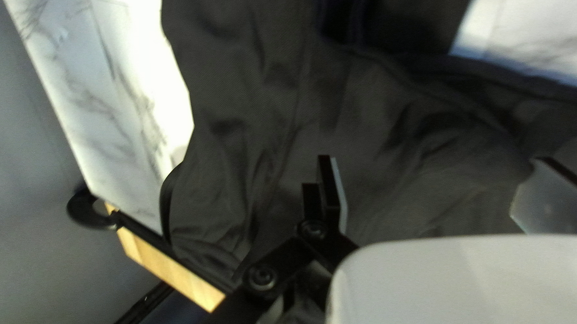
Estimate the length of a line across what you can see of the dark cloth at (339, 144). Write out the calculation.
Actual size ≈ 24.2 cm
Edge pixels: (189, 144), (557, 144)
Apparent size = 557 - 189 = 368 px
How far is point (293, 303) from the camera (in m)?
0.101
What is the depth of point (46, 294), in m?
0.557
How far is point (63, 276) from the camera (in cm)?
57.1
